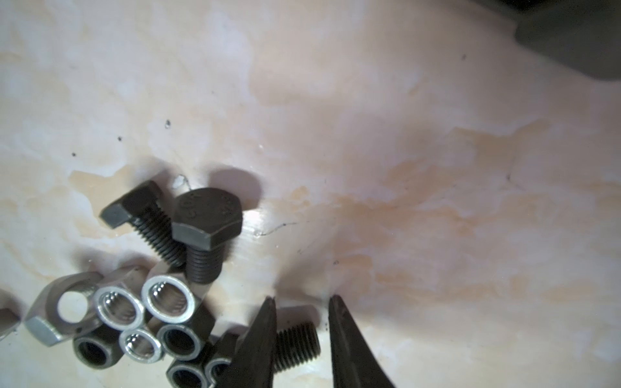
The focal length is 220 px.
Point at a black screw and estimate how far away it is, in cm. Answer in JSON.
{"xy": [134, 209], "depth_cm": 7.6}
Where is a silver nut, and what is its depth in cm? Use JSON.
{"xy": [44, 322], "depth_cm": 8.6}
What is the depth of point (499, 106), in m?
0.070
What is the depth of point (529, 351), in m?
0.095
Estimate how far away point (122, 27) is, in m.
0.074
